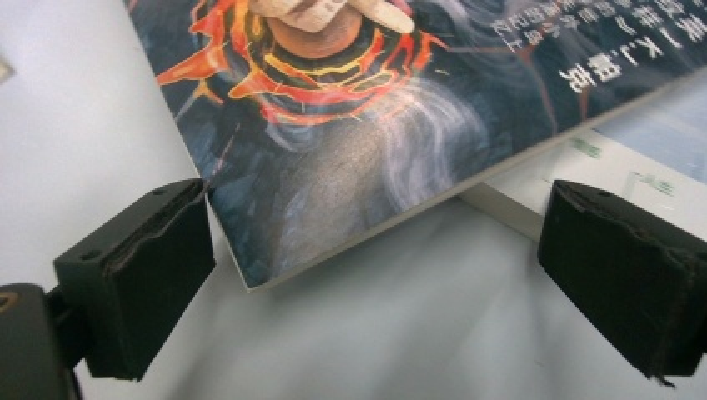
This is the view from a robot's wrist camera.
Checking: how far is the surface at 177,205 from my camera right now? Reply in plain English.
The scene depth at the surface at 177,205 is 8 centimeters.
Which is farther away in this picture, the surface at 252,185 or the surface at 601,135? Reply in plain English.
In terms of distance to the camera, between the surface at 252,185 and the surface at 601,135 the larger belongs to the surface at 601,135.
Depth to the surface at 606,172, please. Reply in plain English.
The surface at 606,172 has a depth from the camera of 10 centimeters.
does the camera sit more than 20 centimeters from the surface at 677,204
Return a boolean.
False
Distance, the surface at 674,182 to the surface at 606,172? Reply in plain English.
The actual distance between the surface at 674,182 and the surface at 606,172 is close to 2 centimeters.
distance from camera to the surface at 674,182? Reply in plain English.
The camera is separated from the surface at 674,182 by 10 centimeters.
